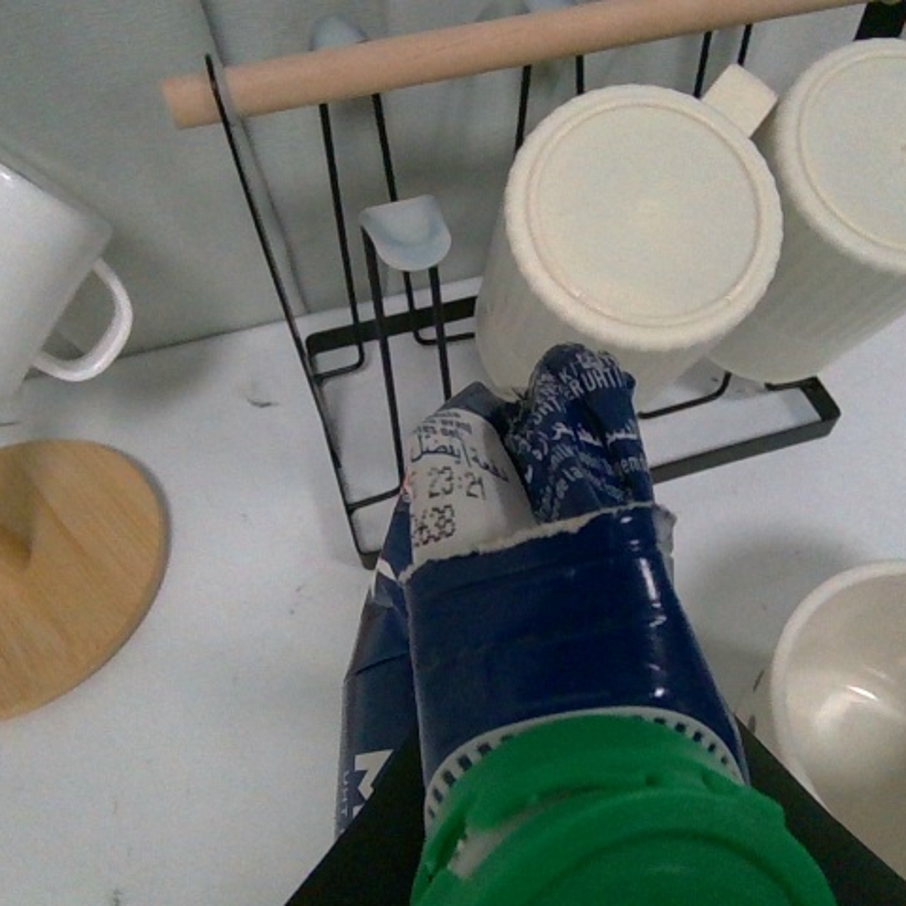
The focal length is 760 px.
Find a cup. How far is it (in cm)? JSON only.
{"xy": [903, 161], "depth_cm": 20.8}
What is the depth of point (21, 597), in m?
0.29
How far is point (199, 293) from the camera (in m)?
0.35
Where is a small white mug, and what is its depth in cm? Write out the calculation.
Pixel: (638, 231)
Endpoints: (500, 218), (779, 241)
Span in the image = √((779 − 500)² + (241 − 218)²) = 280 px
Actual span ≈ 7.4 cm
Distance = focal length × actual span / span in the image = 760 × 7.4 / 280 = 20.1 cm
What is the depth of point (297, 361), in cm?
37.8
